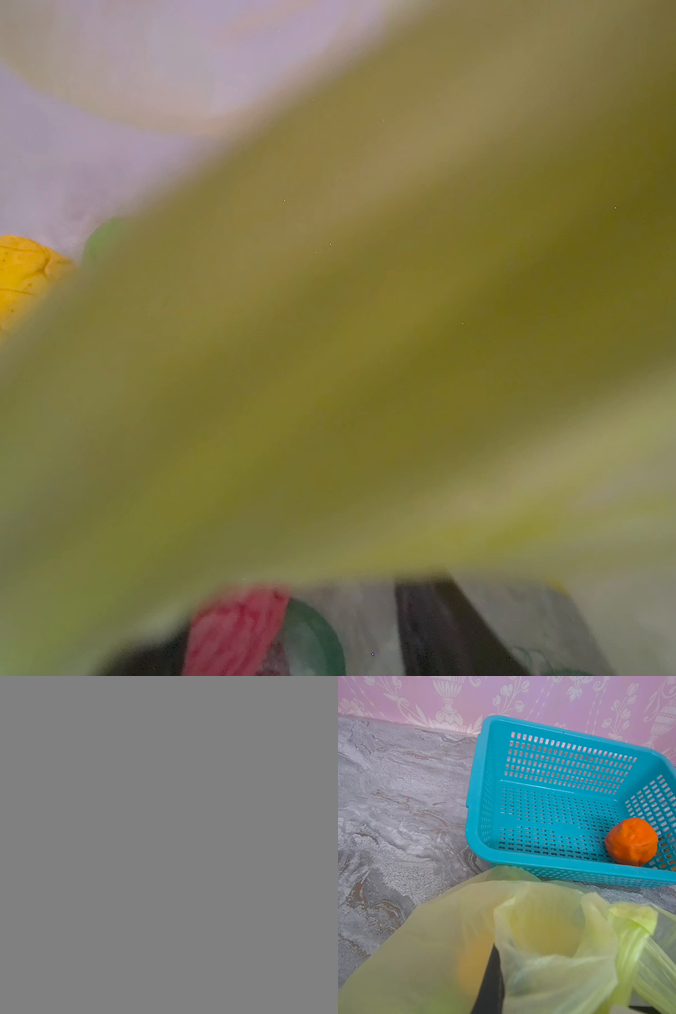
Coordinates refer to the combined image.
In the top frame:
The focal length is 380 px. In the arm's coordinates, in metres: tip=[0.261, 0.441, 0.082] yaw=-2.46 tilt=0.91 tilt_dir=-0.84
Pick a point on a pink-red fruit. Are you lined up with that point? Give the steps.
Pink-red fruit: pixel (238, 633)
Going straight down, the gripper lands at: (298, 535)
Error right in the picture ≈ -0.015 m
Error up in the picture ≈ -0.022 m
Picture right, in the arm's axes = (cos(yaw), sin(yaw)) = (cos(-2.46), sin(-2.46)) = (-0.777, -0.630)
Picture up, in the arm's axes = (-sin(yaw), cos(yaw)) = (0.630, -0.777)
Move = error right * picture right + error up * picture up = -0.015 * (-0.777, -0.630) + (-0.022) * (0.630, -0.777) = (-0.002, 0.027) m
New position = tip + move = (0.261, 0.441) + (-0.002, 0.027) = (0.259, 0.468) m
Distance to move = sqrt((-0.002)^2 + 0.027^2) = 0.027 m
Lined up (within 0.02 m)? 0.027 >= 0.02, so no
